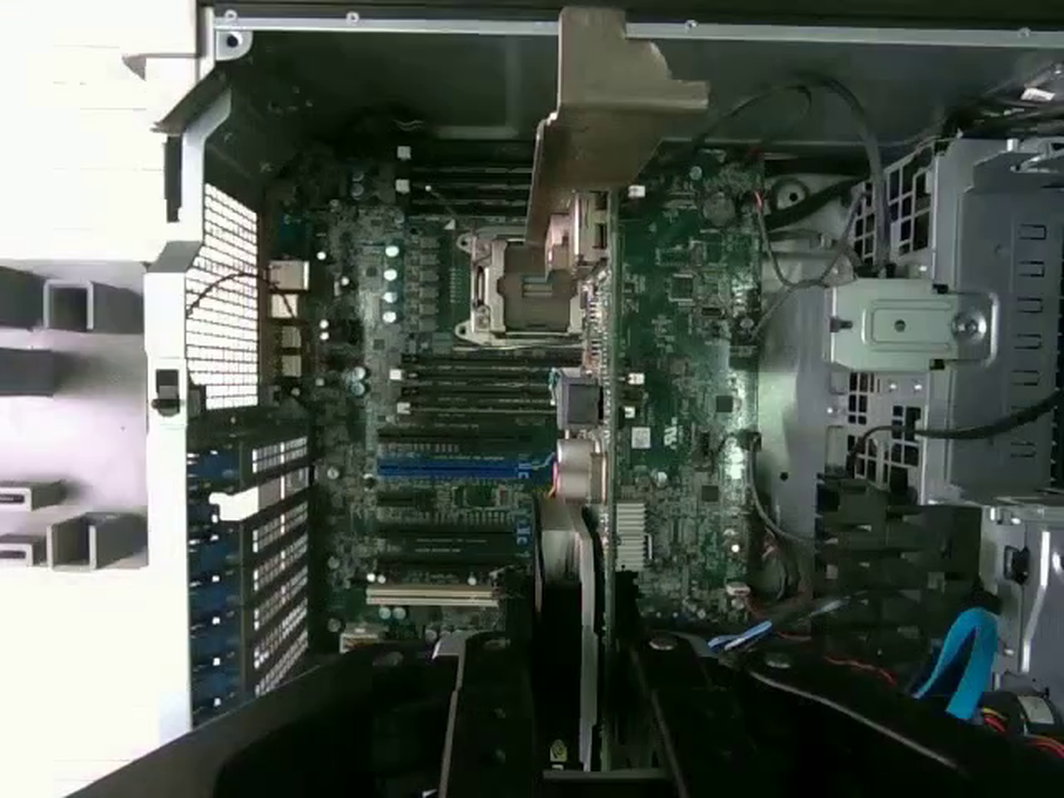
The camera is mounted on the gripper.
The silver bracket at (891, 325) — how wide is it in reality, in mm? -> About 48 millimetres.
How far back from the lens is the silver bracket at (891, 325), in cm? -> Roughly 33.8 centimetres.
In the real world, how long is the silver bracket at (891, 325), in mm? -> About 89 millimetres, I think.
